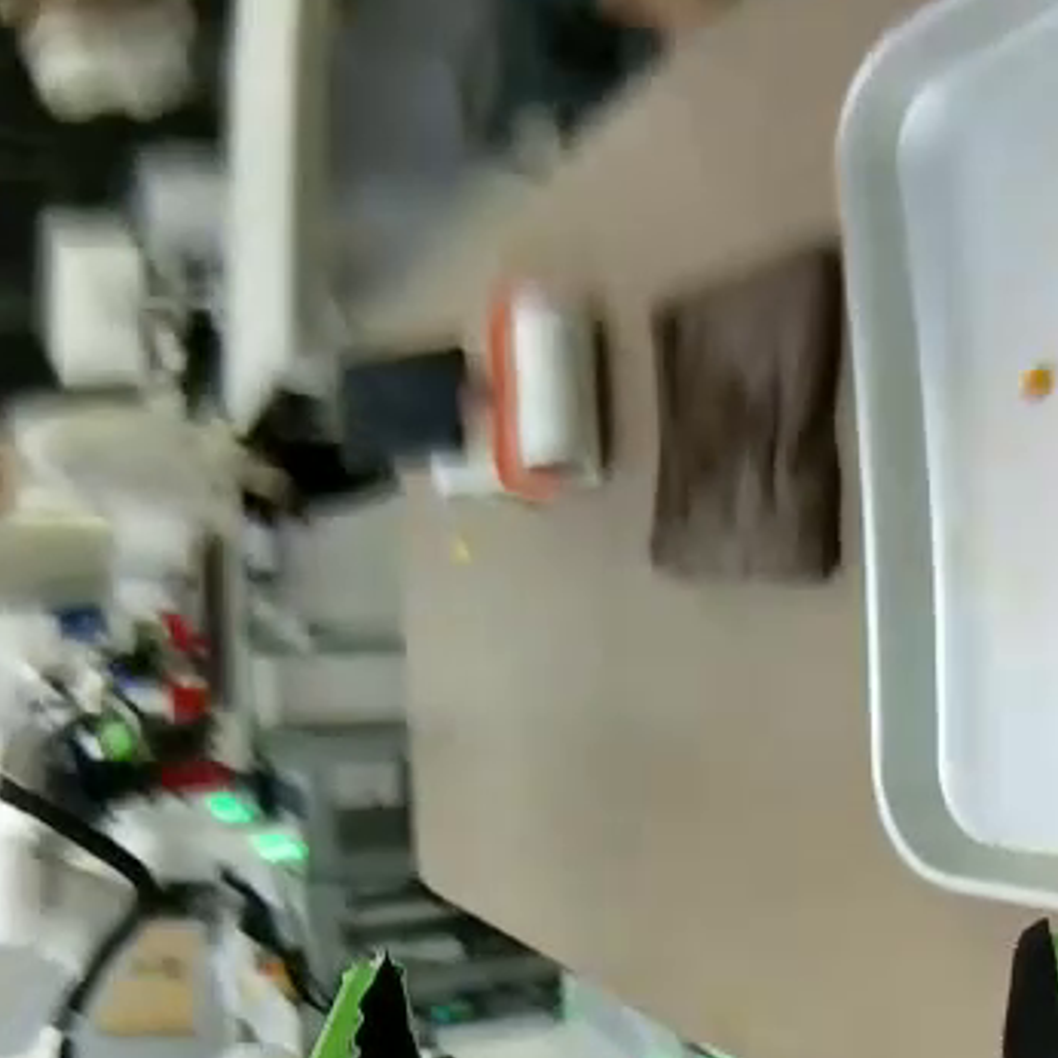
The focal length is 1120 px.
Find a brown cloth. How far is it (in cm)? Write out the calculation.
Location: (753, 353)
Edges: (745, 580), (750, 274)
Apparent size = sqrt((750 - 745)^2 + (580 - 274)^2) = 306 px
True size ≈ 16.0 cm
Distance = focal length * true size / apparent size = 1120 * 16.0 / 306 = 58.6 cm
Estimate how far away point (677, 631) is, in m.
0.651
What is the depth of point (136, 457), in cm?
255.4
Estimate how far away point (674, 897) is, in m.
0.662
